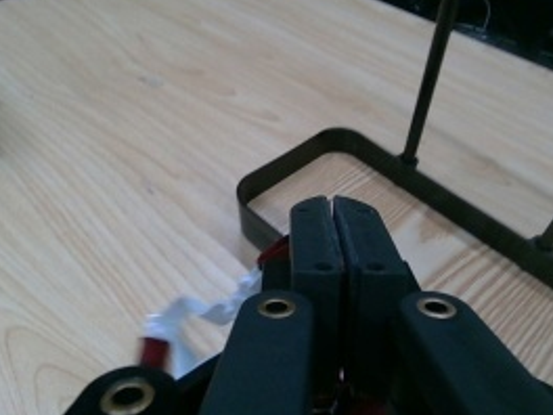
1. Let me know the depth of pixel (x=11, y=369). Measure in inches.
8.6 inches
2. Let me know the depth of pixel (x=547, y=237). Measure in inches.
9.1 inches
3. Let me know the depth of pixel (x=514, y=66). Measure in inches.
16.4 inches
4. Let me know the depth of pixel (x=223, y=66). Measure in inches.
15.9 inches
5. Let me know the depth of pixel (x=241, y=250). Measure in inches.
10.5 inches
